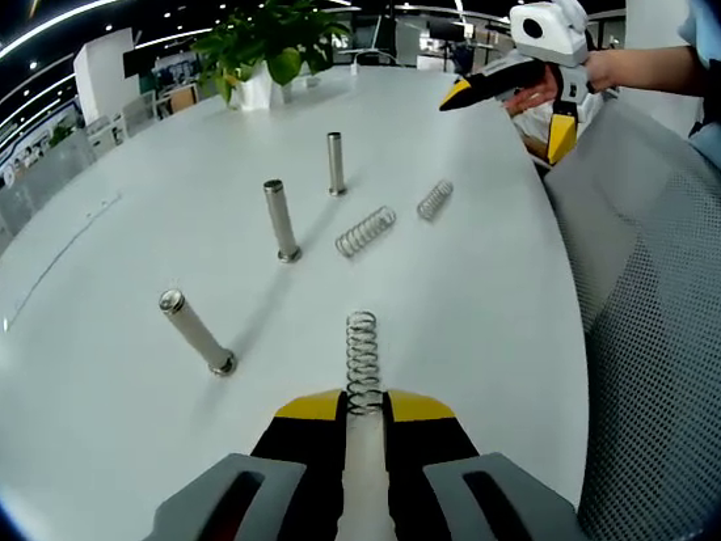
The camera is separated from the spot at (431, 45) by 3806 mm.
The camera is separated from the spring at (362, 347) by 141 mm.
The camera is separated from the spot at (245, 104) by 549 mm.
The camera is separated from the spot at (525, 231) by 209 mm.
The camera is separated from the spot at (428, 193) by 249 mm.
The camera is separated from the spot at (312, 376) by 130 mm.
